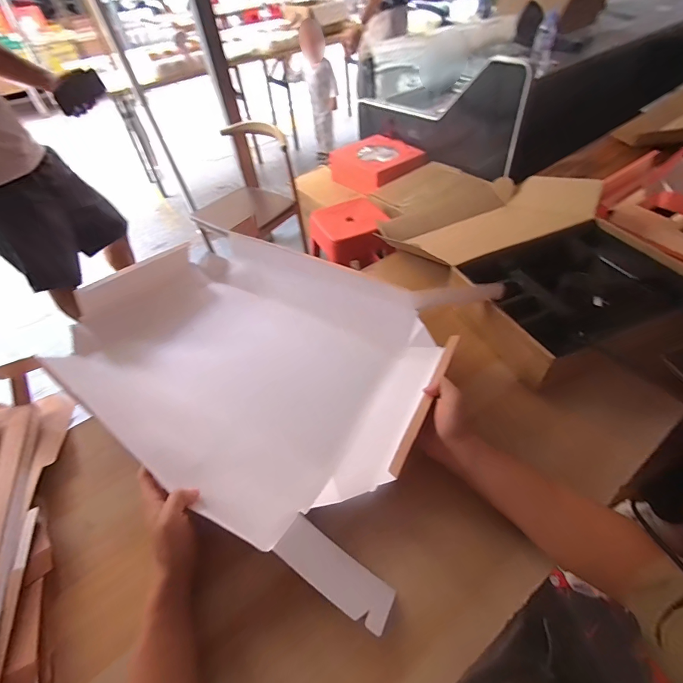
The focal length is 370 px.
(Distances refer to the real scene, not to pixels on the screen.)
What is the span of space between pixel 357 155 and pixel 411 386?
1.80m

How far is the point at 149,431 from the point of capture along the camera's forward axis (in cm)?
51.8

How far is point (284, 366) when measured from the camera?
0.71m

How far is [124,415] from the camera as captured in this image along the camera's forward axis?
1.718ft

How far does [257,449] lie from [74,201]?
54.27 inches

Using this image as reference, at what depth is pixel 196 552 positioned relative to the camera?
433 mm

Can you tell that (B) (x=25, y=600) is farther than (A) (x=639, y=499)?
No

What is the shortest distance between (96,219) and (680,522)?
2126 millimetres

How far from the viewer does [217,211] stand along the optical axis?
193.5cm

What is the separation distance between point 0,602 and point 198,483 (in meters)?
0.24

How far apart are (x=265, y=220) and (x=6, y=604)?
6.169ft

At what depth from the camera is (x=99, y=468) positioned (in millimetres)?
579

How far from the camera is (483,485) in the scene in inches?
17.76

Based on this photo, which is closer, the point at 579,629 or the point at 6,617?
the point at 6,617

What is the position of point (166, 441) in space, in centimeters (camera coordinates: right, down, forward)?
(-24.7, 14.1, 51.7)

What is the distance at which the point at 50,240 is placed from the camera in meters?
1.28

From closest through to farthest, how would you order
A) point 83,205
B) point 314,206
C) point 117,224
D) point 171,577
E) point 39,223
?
point 171,577 < point 39,223 < point 83,205 < point 117,224 < point 314,206

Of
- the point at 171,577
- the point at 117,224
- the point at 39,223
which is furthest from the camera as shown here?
the point at 117,224

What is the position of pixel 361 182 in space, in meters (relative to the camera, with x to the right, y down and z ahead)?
(0.111, -0.880, 2.026)

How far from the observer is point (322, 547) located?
451 mm

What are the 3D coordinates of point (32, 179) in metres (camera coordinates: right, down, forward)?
(-1.012, -0.532, 1.198)

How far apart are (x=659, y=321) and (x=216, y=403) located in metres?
0.75

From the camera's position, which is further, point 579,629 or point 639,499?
point 639,499
